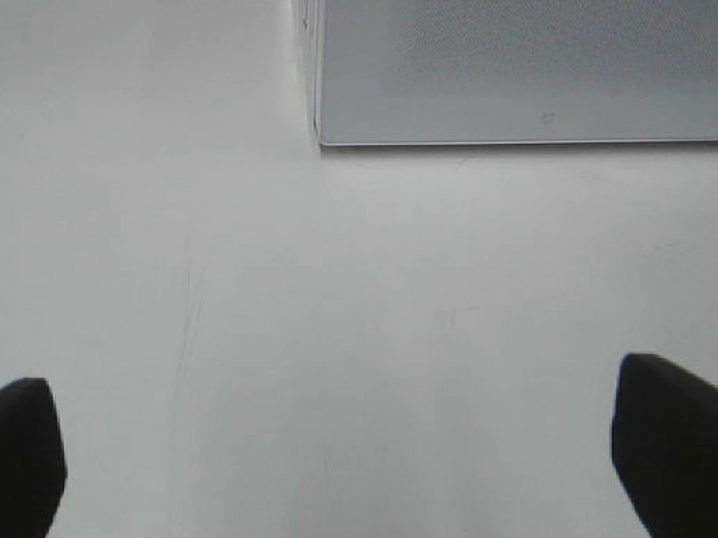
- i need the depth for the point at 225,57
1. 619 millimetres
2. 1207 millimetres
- 1
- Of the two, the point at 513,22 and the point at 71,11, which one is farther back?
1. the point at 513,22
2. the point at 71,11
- 2
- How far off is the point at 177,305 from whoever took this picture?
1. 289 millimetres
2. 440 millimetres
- 2
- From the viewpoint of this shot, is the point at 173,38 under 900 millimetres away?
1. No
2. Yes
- 2
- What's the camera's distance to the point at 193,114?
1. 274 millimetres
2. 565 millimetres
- 2
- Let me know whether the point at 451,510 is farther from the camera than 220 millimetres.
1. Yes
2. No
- 1
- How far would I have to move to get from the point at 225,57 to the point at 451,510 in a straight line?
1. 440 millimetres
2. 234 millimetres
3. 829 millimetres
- 1
